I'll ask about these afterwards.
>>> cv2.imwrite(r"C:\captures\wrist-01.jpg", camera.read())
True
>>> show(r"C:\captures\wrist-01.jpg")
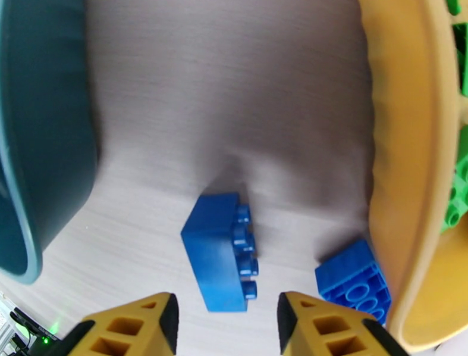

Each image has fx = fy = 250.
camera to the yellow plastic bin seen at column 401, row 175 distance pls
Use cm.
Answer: I'd say 6.1 centimetres.
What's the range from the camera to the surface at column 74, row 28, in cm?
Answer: Estimated at 7.6 centimetres.
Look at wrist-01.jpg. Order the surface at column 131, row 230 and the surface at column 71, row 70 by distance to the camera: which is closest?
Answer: The surface at column 71, row 70 is nearer the lens.
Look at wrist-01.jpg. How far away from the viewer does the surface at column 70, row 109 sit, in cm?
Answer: 8.4 centimetres or so.
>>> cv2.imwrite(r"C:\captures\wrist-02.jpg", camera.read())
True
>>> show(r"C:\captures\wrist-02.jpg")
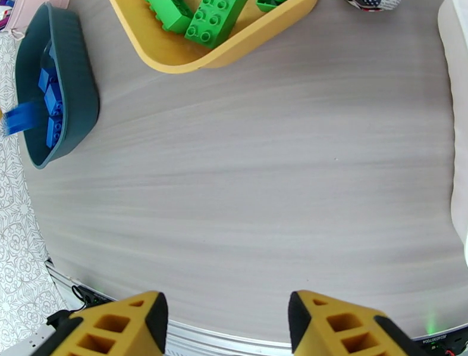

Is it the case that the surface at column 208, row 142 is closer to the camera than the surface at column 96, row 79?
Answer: yes
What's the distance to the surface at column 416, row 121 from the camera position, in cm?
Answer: Roughly 15.8 centimetres.
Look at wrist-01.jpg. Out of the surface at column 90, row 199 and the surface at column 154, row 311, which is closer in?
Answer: The surface at column 154, row 311 is closer.
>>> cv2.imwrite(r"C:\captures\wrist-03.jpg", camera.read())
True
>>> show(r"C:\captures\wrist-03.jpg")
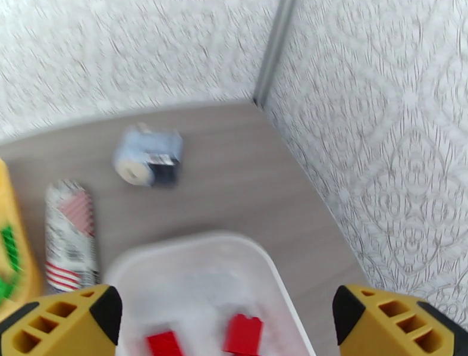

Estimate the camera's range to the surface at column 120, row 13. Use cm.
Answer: Somewhere near 31.6 centimetres.
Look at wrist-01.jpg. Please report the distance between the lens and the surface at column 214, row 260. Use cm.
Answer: Around 9.3 centimetres.
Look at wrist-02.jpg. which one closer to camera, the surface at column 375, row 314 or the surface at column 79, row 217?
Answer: The surface at column 375, row 314 is closer.
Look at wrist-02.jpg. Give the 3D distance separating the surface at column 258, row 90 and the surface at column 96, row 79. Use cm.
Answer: 21.7 centimetres
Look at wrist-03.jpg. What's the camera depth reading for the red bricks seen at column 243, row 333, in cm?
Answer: About 21.0 centimetres.
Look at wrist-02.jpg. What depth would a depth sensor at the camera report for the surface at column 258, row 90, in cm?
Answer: About 20.4 centimetres.
